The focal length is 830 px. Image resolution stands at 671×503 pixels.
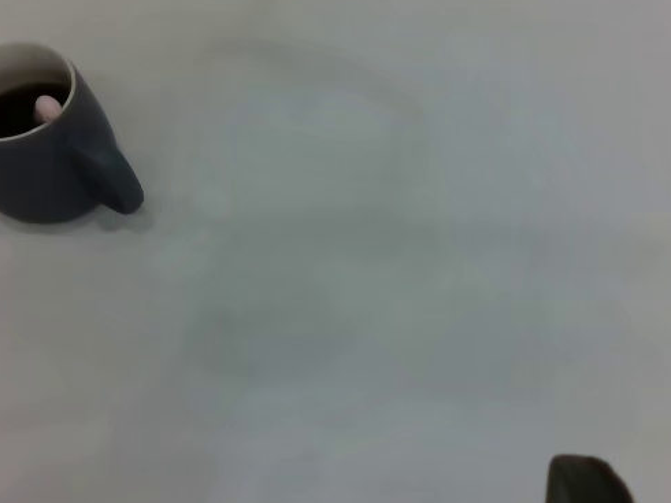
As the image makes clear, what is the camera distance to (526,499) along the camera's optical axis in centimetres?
46.9

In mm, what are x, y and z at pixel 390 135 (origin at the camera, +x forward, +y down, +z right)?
(612, -85, 40)

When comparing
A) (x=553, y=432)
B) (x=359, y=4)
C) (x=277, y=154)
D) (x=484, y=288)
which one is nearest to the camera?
(x=553, y=432)

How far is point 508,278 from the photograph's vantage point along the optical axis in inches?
21.56

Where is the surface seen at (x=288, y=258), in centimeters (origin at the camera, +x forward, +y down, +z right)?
(55.4, 0.5, -3.1)

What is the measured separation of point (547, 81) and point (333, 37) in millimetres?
168

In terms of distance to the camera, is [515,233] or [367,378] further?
[515,233]

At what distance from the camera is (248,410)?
0.495 metres

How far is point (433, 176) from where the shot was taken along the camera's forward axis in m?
0.592

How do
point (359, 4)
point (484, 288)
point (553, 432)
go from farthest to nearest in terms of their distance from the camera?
1. point (359, 4)
2. point (484, 288)
3. point (553, 432)

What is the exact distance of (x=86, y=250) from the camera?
555mm

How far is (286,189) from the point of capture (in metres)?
0.584

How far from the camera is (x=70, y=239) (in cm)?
56.0

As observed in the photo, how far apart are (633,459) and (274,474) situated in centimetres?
20.8

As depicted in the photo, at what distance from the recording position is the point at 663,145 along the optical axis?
608 mm

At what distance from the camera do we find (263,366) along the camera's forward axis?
0.511 metres

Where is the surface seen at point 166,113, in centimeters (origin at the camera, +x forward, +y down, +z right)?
(61.9, -10.2, -12.5)

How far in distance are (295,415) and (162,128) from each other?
244 millimetres

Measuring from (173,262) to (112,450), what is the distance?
0.429ft

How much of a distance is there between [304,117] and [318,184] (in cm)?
6.2

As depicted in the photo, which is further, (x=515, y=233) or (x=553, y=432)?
(x=515, y=233)

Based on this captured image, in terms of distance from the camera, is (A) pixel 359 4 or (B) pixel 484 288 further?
(A) pixel 359 4

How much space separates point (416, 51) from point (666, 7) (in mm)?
207
